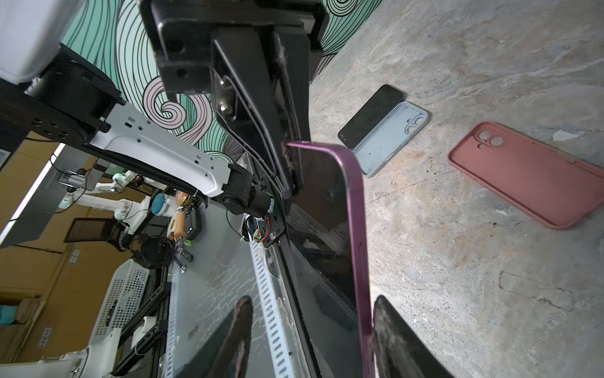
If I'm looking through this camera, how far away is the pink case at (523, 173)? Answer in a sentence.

The pink case at (523, 173) is at a depth of 268 mm.

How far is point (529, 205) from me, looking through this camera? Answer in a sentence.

The depth of point (529, 205) is 253 mm.

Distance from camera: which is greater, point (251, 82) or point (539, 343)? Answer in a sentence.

Ranking point (251, 82) and point (539, 343) by depth, the farther comes out as point (539, 343).

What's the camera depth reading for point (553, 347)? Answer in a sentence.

The depth of point (553, 347) is 203 mm.

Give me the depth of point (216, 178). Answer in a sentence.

The estimated depth of point (216, 178) from the camera is 412 mm.

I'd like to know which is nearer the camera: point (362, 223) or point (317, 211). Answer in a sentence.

When point (362, 223) and point (317, 211) are compared by distance to the camera, the closer is point (362, 223).

